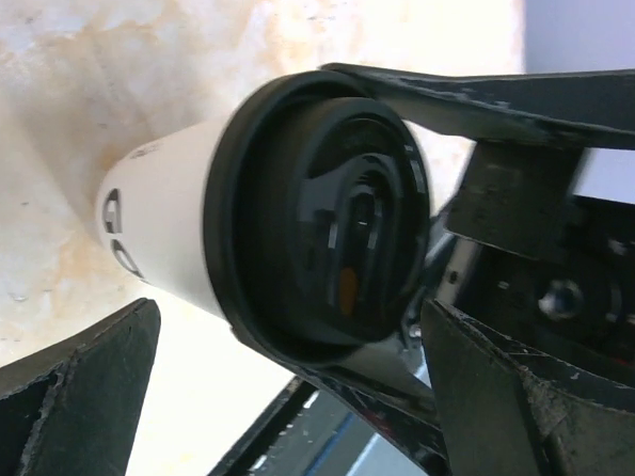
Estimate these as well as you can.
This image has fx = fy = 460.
Which way is the black lid from the fingertips, left or right, and how far? Answer: right: 0.3 inches
